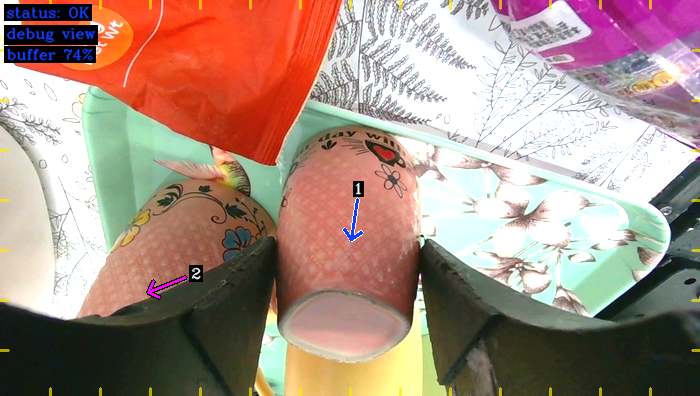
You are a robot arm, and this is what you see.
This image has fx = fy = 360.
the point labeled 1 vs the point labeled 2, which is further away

The point labeled 2.

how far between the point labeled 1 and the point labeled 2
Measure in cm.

9.0 cm.

